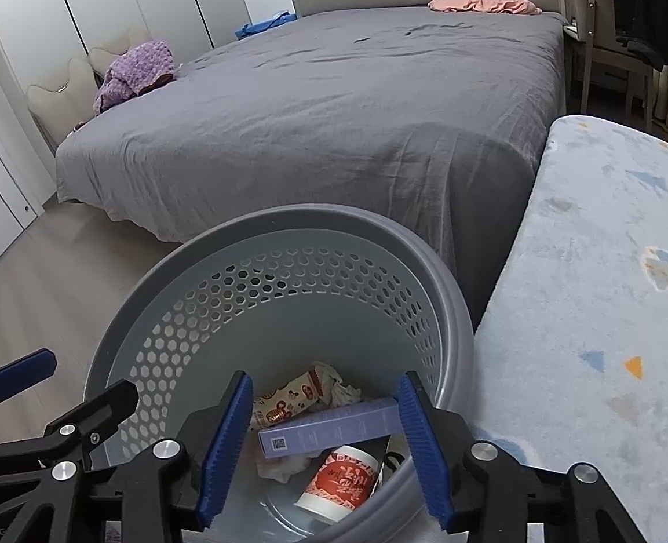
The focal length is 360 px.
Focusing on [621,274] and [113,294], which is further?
[113,294]

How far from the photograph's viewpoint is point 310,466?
36.3cm

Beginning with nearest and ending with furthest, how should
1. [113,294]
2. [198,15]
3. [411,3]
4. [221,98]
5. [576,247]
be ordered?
[576,247]
[221,98]
[113,294]
[411,3]
[198,15]

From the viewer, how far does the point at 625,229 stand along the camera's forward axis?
0.723ft

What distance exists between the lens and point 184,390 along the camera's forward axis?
300mm

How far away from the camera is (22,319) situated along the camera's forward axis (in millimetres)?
1151

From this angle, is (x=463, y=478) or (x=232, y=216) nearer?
(x=463, y=478)

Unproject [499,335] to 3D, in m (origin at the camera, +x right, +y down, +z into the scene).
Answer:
(0.095, 0.035, 0.187)

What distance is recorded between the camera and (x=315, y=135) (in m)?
0.385

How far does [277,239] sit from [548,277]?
0.213 metres

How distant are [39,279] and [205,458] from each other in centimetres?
192.4

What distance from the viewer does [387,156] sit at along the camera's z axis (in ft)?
1.105

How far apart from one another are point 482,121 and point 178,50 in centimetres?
272.4

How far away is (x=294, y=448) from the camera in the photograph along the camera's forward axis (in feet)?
1.087

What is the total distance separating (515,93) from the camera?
14.57 inches

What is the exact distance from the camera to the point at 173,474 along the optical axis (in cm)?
6.6

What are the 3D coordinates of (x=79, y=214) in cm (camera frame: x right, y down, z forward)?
(-151.3, -37.7, 171.7)

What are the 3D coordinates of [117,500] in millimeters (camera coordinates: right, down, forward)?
(-50, 52, 58)

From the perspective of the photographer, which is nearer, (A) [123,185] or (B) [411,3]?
(A) [123,185]

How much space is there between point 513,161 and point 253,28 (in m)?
2.765

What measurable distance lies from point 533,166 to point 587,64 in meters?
1.287

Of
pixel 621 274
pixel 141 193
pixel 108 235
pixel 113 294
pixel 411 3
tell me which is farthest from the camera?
pixel 411 3

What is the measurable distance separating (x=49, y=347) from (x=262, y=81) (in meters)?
1.155
